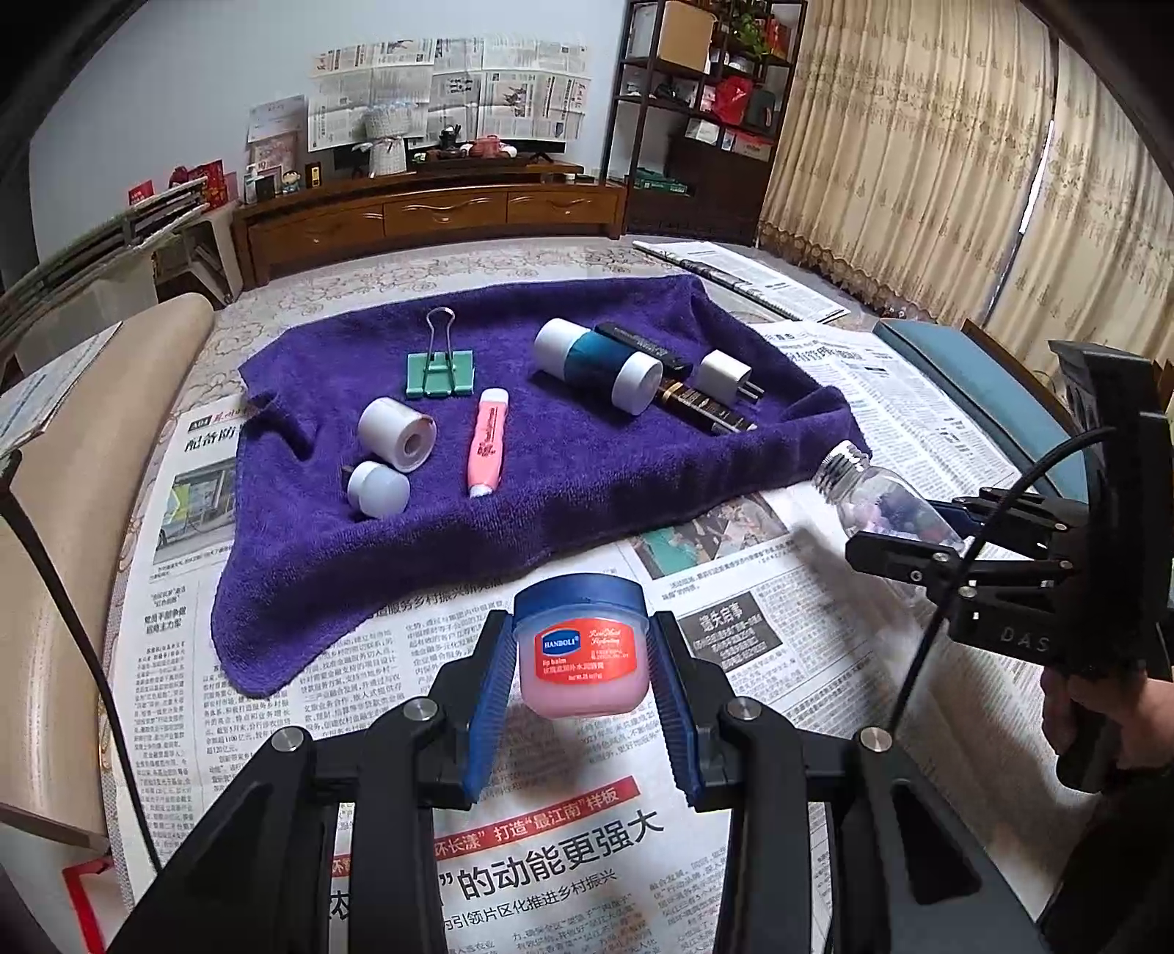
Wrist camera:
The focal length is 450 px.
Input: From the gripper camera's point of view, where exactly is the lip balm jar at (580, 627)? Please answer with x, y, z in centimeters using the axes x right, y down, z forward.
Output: (0.0, 2.8, 10.8)
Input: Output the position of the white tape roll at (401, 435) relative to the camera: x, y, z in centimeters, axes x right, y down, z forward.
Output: (-8.5, -3.6, 20.1)
